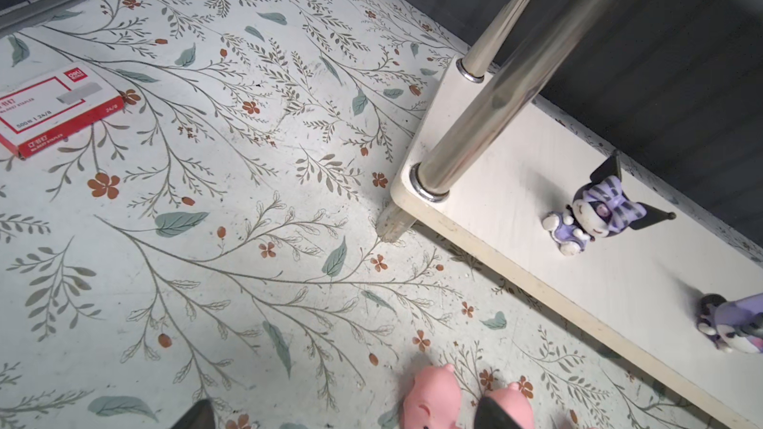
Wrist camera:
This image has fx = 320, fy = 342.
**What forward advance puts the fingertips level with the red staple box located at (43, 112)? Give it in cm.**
15.4 centimetres

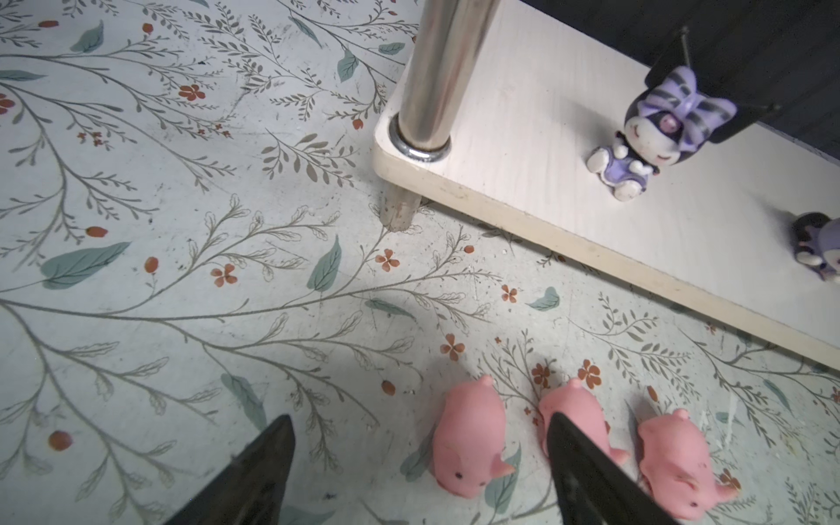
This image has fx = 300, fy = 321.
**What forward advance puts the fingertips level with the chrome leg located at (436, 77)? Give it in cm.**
6.3 centimetres

